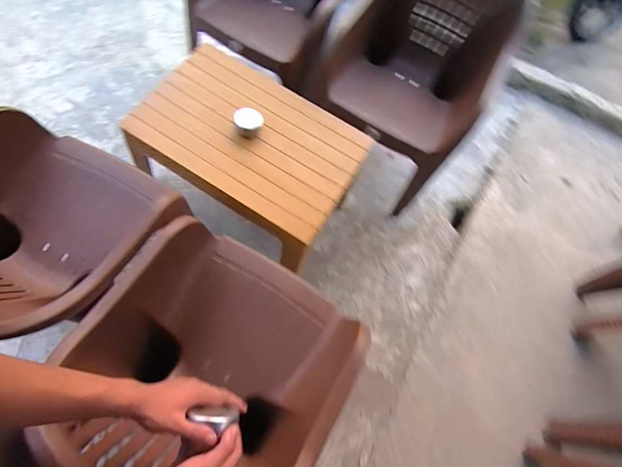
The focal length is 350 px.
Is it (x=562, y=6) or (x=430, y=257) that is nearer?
(x=430, y=257)

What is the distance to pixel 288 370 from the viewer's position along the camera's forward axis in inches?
36.05

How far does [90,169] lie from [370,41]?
3.695 ft

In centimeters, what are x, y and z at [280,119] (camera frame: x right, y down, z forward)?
(-10.6, -38.4, 119.1)

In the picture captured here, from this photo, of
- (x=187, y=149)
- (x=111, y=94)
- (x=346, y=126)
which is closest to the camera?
(x=187, y=149)

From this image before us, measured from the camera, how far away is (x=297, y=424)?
2.682 ft

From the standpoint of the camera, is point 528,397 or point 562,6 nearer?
point 528,397

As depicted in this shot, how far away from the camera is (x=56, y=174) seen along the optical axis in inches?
38.68

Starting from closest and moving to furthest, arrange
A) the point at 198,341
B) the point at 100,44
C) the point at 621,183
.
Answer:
the point at 198,341, the point at 100,44, the point at 621,183

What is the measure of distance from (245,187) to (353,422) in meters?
0.90

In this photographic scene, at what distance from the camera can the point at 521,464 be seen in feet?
4.23

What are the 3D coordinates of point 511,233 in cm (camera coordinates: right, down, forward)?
(88.8, -0.1, 165.1)

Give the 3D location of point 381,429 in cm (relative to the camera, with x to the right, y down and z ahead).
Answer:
(24.1, 68.3, 125.7)

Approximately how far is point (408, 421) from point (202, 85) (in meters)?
1.35

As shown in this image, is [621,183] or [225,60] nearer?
[225,60]

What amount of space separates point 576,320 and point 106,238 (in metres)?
1.76

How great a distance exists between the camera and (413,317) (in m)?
1.44

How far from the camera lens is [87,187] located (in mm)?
1007

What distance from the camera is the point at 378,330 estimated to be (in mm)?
1420

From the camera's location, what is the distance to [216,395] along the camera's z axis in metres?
0.54

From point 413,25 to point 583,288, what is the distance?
4.060 feet

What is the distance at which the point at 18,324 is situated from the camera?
60.9 centimetres

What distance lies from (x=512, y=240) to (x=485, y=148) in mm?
483
